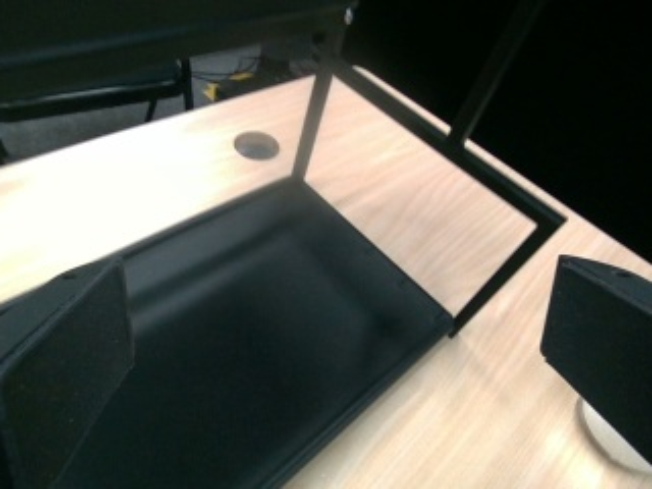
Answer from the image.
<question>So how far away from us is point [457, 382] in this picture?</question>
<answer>35.1 centimeters</answer>
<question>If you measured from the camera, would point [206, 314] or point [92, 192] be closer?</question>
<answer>Point [206, 314]</answer>
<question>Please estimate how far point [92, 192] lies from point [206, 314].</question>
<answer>16.7 centimeters</answer>
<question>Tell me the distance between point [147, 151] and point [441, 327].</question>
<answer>33.0 centimeters</answer>
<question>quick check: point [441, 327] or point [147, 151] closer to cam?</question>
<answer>Point [441, 327]</answer>
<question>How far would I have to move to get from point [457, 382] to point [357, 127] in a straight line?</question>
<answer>33.9 centimeters</answer>
